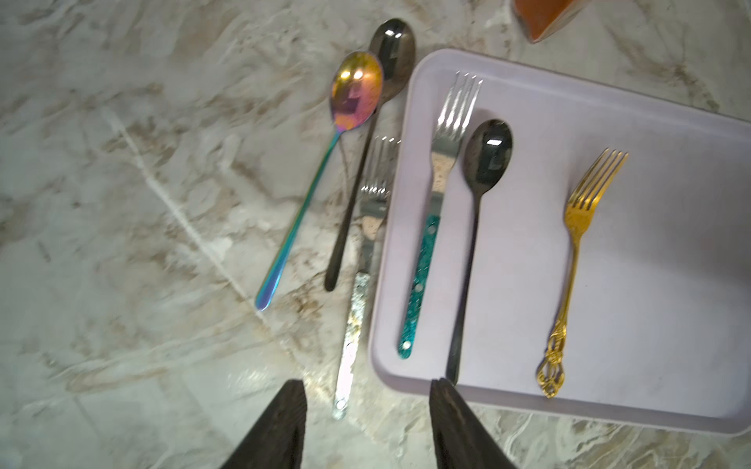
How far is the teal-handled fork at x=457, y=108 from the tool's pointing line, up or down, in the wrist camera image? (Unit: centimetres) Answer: up: 8.3 cm
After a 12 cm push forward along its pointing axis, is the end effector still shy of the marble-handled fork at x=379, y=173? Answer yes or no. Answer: yes
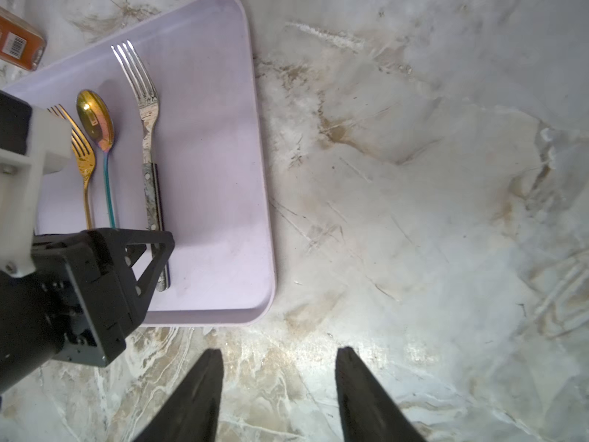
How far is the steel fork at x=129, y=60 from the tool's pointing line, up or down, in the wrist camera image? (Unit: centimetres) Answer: up: 11.1 cm
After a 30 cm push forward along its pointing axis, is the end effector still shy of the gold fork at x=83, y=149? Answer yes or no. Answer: no
